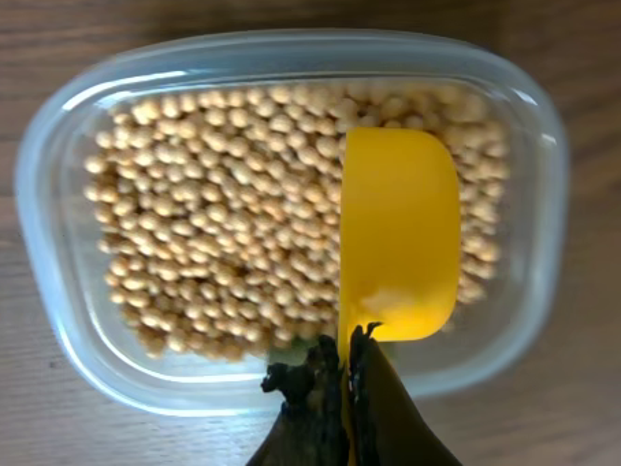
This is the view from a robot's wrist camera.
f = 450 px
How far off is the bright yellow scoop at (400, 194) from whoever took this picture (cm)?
Roughly 11.3 centimetres from the viewpoint.
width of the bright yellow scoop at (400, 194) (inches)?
I'd put it at 1.3 inches.
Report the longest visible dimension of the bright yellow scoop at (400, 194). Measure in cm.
Somewhere around 5.7 centimetres.
